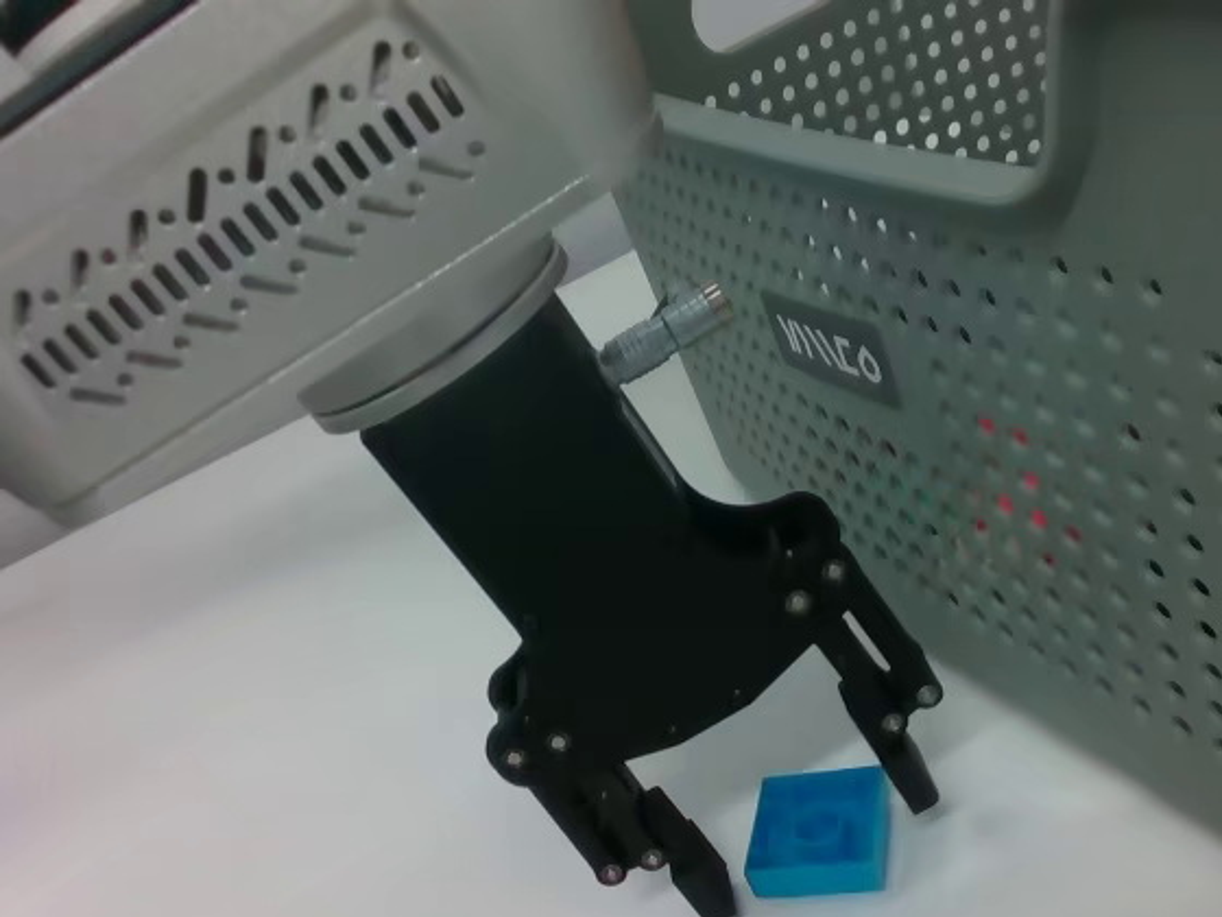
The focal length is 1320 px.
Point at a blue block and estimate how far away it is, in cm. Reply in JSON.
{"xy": [821, 819], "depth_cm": 32.0}
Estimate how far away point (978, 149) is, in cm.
50.3
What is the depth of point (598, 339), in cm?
62.4
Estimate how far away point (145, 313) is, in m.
0.183
